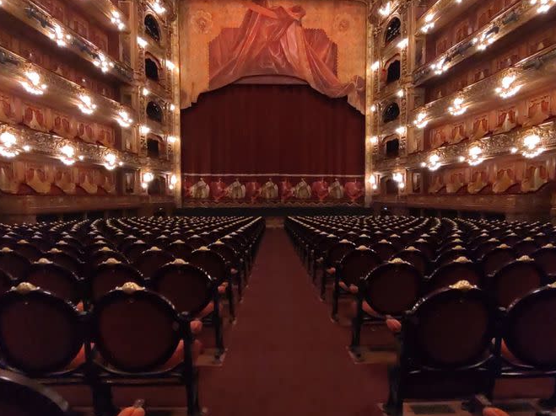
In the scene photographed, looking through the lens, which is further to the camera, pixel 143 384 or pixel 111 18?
pixel 111 18

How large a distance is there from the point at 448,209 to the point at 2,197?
16283 mm

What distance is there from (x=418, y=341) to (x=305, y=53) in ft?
79.0

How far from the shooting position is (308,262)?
298 inches

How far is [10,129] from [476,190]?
18.1 m

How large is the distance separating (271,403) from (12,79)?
593 inches

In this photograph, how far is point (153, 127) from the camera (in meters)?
22.0

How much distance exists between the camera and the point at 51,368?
6.99 ft

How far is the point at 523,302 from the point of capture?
2.00 meters

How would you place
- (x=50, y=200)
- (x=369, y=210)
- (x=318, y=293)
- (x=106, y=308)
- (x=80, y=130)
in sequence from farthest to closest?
(x=369, y=210)
(x=80, y=130)
(x=50, y=200)
(x=318, y=293)
(x=106, y=308)

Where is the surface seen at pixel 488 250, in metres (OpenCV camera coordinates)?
(2.26, 0.46, 4.22)

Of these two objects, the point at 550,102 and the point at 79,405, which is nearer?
the point at 79,405

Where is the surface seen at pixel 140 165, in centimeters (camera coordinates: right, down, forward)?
(-717, -222, 2053)

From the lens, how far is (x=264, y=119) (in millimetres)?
24709

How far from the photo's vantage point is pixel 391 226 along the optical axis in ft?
28.9

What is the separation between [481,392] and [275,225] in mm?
19931

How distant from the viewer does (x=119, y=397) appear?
2.76 metres

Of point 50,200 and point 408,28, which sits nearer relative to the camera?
point 50,200

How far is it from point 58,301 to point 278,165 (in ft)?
74.8

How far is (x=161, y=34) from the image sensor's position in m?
22.8

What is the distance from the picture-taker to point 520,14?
1436cm

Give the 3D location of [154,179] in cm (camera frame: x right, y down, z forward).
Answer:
(-710, -163, 2268)

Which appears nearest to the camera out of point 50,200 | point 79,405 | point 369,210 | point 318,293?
point 79,405
